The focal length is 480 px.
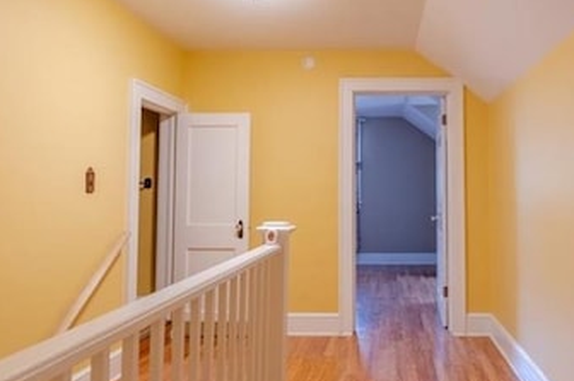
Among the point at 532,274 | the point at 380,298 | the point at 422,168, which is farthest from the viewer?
the point at 422,168

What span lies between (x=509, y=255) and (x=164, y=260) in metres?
2.66

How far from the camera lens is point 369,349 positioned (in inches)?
140

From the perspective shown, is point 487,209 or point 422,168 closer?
point 487,209

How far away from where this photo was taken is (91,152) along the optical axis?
300 centimetres

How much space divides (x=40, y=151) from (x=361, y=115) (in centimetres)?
559

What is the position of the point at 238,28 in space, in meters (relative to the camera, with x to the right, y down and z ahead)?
(-0.32, -1.19, 3.56)

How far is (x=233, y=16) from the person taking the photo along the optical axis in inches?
130

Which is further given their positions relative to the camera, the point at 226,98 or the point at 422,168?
the point at 422,168

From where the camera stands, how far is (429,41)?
3349 mm

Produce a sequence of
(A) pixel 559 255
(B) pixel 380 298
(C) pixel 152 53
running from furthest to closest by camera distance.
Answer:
(B) pixel 380 298
(C) pixel 152 53
(A) pixel 559 255

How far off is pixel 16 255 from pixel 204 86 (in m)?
2.15

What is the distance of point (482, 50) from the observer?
2.86 meters

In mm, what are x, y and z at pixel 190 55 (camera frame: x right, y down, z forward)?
(-765, -1146, 4199)

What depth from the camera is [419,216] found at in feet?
24.9

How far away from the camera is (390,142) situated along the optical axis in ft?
25.1

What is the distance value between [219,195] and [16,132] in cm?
174

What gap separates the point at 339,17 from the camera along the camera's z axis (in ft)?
10.5

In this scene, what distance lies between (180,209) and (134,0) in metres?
1.60

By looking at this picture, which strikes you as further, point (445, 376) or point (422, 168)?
point (422, 168)

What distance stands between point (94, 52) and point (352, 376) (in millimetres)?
2489

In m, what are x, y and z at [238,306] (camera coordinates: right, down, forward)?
(-0.18, 0.48, 2.10)

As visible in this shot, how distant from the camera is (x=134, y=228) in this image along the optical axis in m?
3.41
